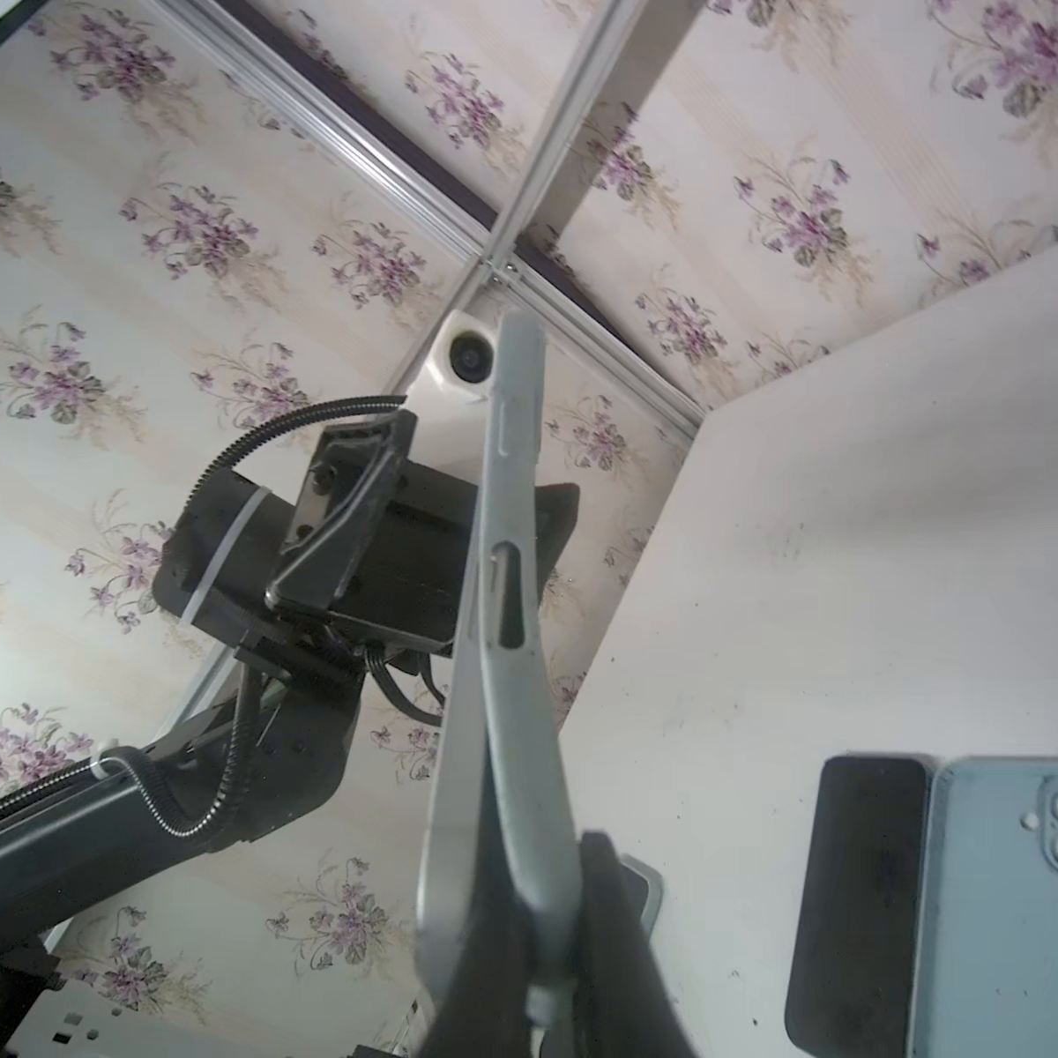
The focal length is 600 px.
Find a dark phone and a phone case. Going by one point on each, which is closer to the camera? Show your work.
Dark phone: at (856, 935), depth ≈ 31.5 cm
Phone case: at (1009, 994), depth ≈ 25.5 cm
Depths: 25.5 < 31.5
Answer: phone case
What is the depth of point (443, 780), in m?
0.09
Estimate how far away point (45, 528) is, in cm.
63.4
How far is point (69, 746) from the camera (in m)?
0.62
